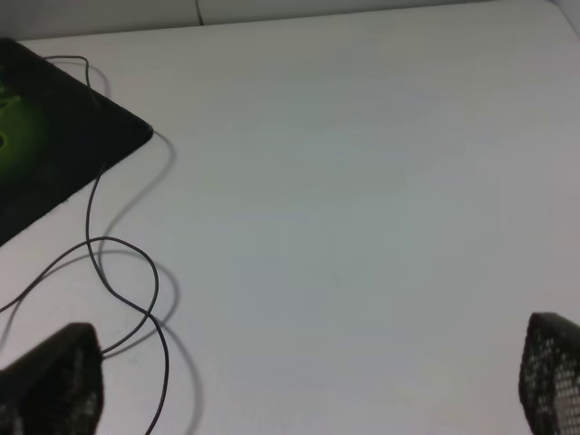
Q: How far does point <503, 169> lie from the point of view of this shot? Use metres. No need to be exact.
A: 0.50 meters or so.
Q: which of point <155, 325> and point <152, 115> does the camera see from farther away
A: Point <152, 115>, I'd say.
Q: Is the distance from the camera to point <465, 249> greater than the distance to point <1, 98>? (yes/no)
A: No
